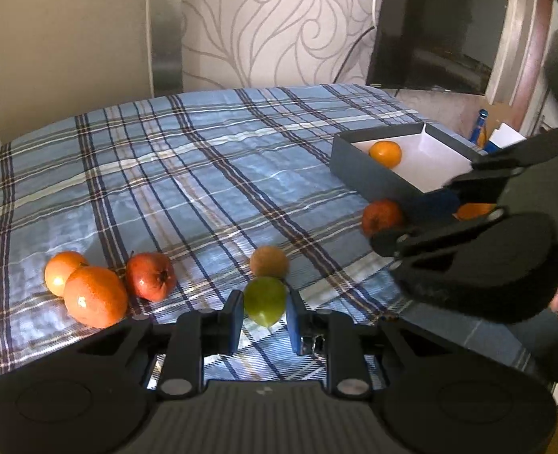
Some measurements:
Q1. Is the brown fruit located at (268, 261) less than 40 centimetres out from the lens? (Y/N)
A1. Y

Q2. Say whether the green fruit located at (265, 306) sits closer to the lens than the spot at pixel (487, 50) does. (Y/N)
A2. Y

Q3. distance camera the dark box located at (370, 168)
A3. 25.0 centimetres

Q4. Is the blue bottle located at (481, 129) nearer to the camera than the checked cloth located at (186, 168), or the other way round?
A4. The checked cloth

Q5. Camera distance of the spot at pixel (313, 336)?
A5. 10.5 centimetres

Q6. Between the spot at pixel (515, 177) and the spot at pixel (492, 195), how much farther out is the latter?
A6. 3.1 centimetres

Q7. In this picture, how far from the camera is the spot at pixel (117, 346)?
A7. 7.5 centimetres

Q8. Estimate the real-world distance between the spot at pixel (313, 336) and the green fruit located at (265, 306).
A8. 5.3 centimetres

